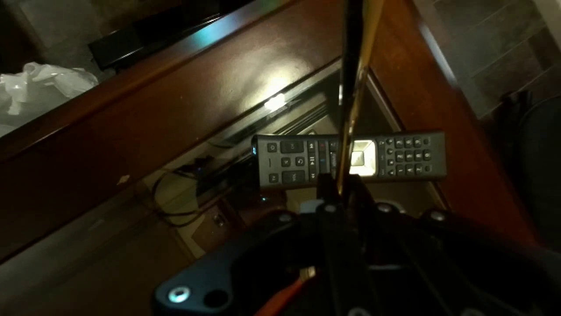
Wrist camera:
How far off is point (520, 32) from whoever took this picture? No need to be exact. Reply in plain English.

I'd say 1299 millimeters.

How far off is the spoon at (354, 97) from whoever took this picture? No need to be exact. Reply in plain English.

I'd say 127 millimeters.

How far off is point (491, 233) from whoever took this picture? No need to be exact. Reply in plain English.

I'd say 112 millimeters.

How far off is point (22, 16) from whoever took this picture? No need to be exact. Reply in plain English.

I'd say 923 millimeters.

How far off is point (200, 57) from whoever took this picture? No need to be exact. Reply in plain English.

I'd say 286 millimeters.

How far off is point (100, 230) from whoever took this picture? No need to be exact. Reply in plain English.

I'd say 345 millimeters.

